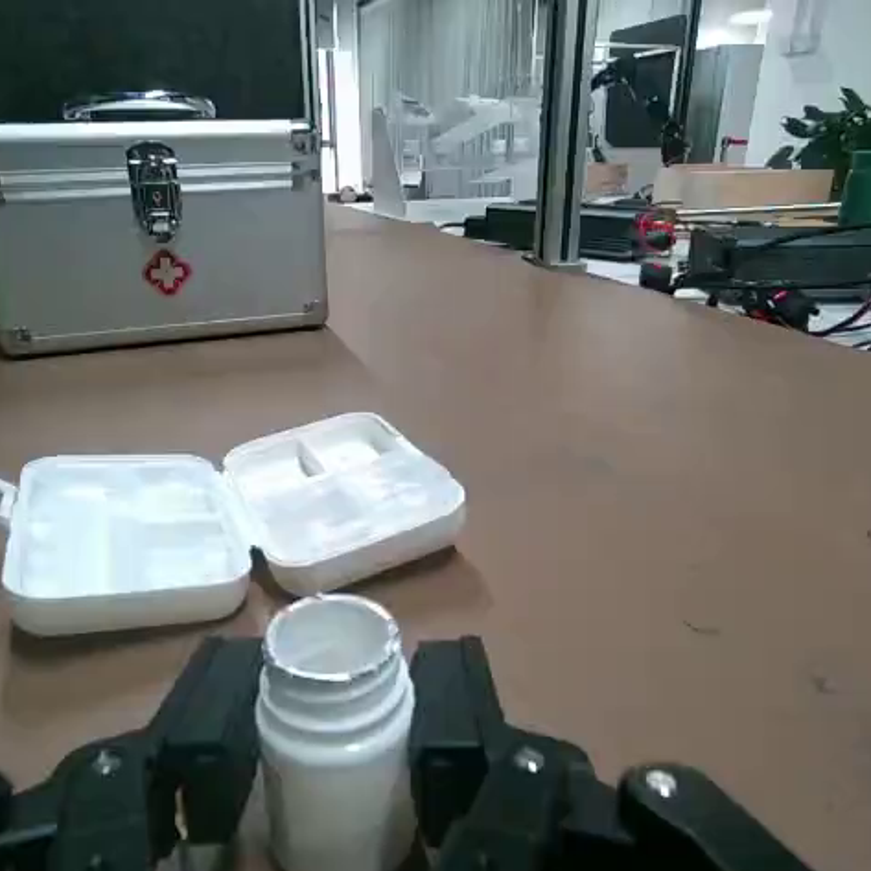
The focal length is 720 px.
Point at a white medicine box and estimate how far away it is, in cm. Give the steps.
Pixel: (126, 542)
Edges: (5, 556), (462, 490)
Apparent size = sqrt((462 - 5)^2 + (556 - 490)^2) = 462 px
True size ≈ 15.1 cm
Depth = focal length * true size / apparent size = 720 * 15.1 / 462 = 23.5 cm
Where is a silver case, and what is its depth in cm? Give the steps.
Pixel: (63, 243)
Edges: (135, 123), (154, 339)
Apparent size = sqrt((154 - 135)^2 + (339 - 123)^2) = 217 px
True size ≈ 15.1 cm
Depth = focal length * true size / apparent size = 720 * 15.1 / 217 = 50.1 cm
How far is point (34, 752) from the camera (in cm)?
18.2
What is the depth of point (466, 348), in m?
0.524
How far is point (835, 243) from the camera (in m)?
0.649
